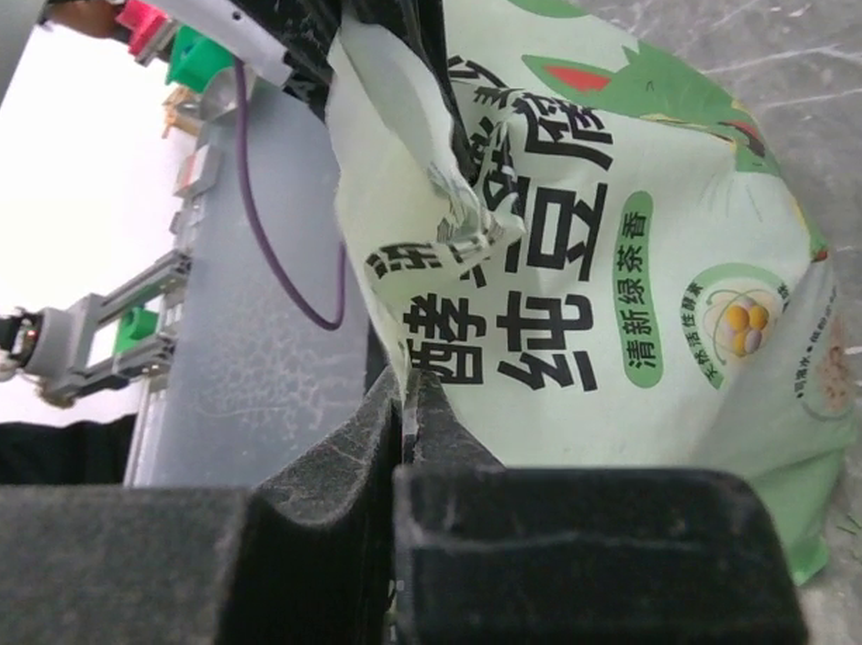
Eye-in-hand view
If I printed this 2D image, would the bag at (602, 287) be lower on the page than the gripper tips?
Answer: No.
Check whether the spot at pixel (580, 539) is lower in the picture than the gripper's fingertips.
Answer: Yes.
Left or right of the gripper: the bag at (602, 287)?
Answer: Right.
